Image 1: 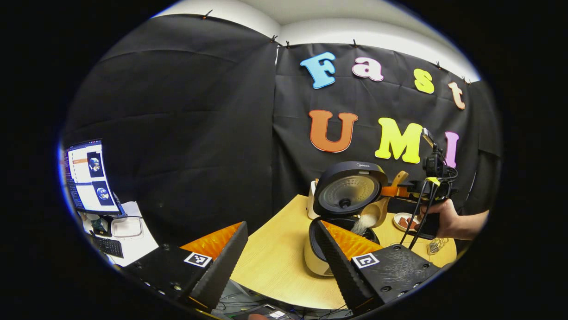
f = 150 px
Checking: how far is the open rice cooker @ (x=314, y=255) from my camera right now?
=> About 11.6 inches.
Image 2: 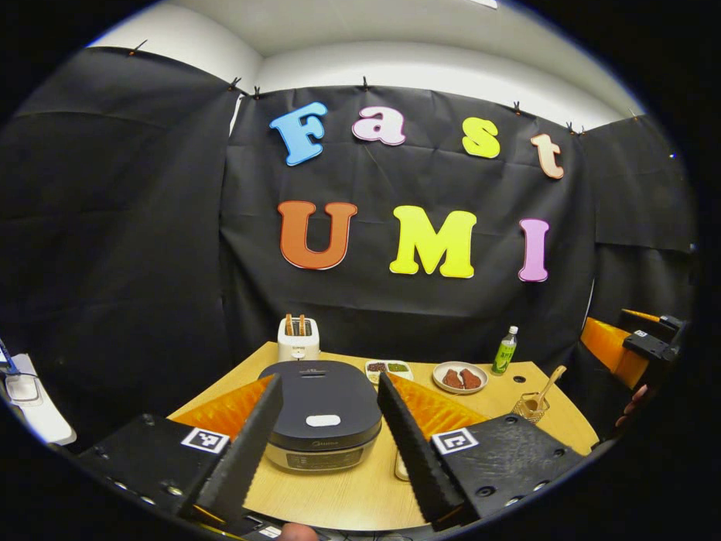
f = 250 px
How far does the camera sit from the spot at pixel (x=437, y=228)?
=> I'd estimate 35.4 inches.
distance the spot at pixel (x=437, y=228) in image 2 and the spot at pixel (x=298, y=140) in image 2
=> That's roughly 27.1 inches.
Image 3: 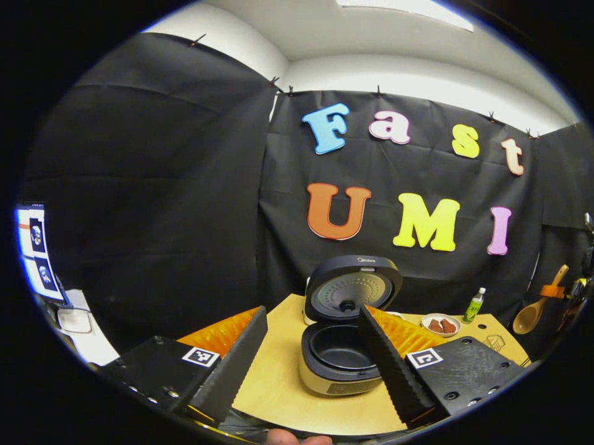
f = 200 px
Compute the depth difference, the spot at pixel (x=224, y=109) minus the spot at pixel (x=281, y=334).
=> Around 6.9 inches, I think.
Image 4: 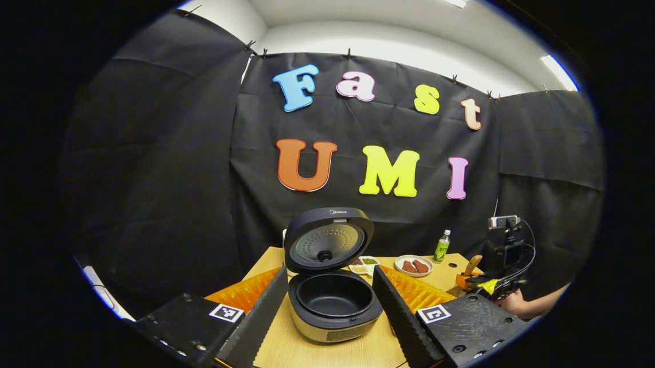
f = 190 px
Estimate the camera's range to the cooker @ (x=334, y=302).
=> Its depth is about 16.3 inches.
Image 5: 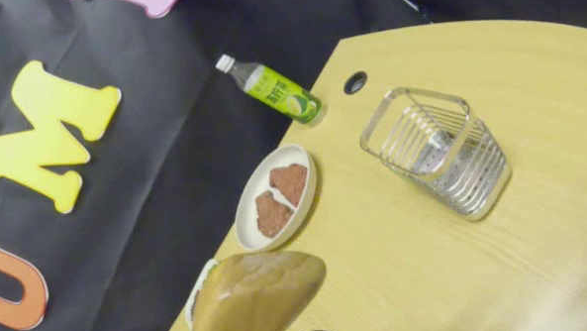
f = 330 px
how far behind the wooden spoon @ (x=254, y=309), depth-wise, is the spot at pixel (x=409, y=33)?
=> by 15.6 inches
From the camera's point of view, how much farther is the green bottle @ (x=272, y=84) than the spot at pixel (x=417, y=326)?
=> I'd say 10.5 inches.
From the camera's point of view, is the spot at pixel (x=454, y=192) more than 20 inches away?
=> Nope.
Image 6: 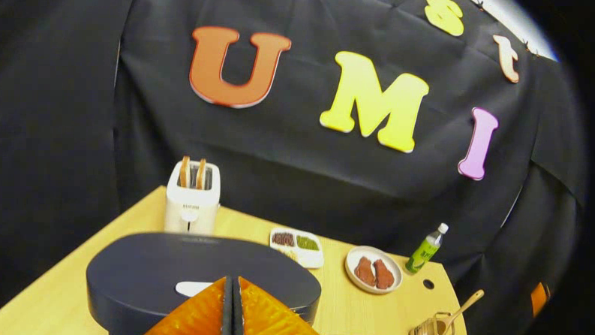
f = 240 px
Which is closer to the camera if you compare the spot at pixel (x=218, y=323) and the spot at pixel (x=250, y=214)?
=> Should be the spot at pixel (x=218, y=323).
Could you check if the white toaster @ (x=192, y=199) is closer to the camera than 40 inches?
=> Yep.
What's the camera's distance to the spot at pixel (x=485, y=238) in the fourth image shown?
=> 32.5 inches or so.
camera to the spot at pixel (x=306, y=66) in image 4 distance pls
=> 33.3 inches from the camera.
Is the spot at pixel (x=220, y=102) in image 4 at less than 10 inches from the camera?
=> Nope.
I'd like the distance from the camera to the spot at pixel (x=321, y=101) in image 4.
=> About 34.5 inches.
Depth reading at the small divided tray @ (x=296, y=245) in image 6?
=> Around 24.3 inches.
